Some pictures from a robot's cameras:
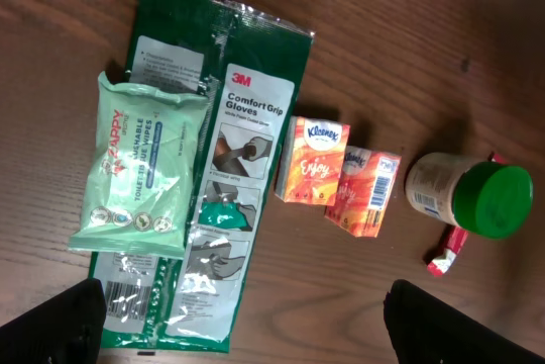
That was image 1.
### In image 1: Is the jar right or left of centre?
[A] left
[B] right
B

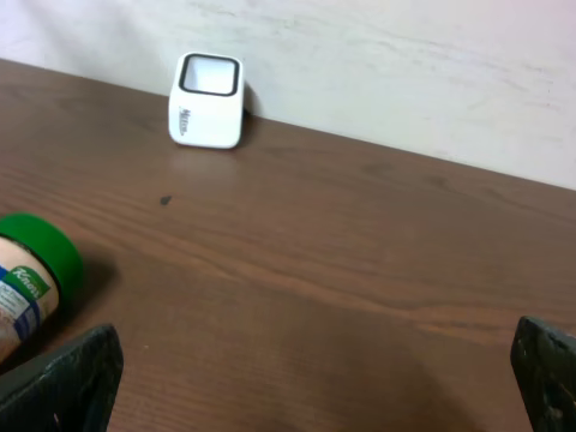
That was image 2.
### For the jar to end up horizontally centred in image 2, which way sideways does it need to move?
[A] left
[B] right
B

